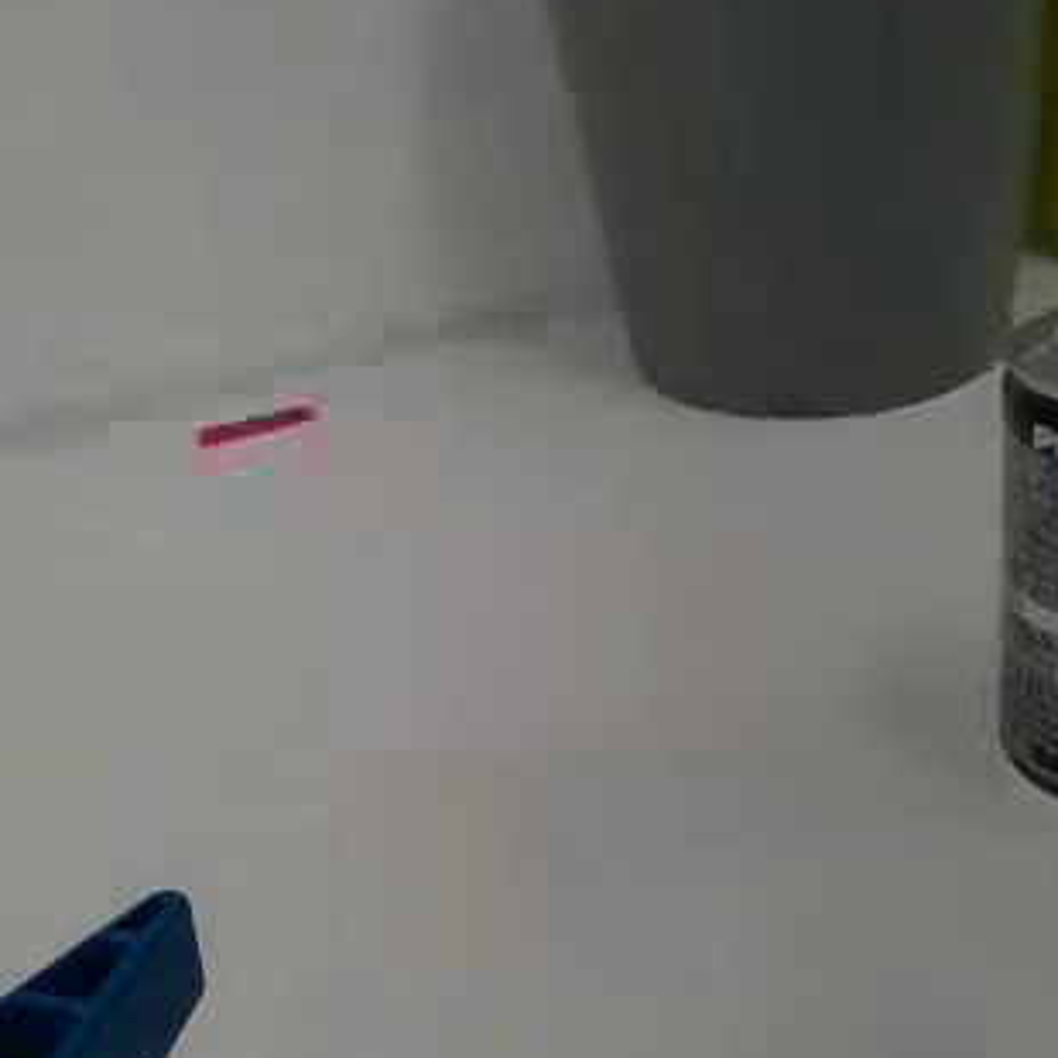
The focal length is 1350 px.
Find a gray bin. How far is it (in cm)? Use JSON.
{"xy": [796, 25], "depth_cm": 41.5}
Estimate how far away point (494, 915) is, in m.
0.29
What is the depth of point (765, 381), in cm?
48.8
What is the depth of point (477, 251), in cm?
58.5
